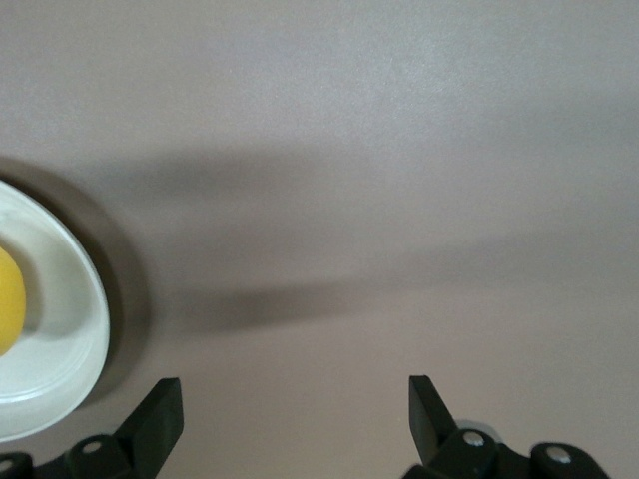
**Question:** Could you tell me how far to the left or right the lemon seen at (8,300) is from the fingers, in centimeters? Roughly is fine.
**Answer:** For the lemon seen at (8,300): 18 cm to the left.

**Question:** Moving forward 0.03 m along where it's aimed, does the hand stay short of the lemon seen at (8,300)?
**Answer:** yes

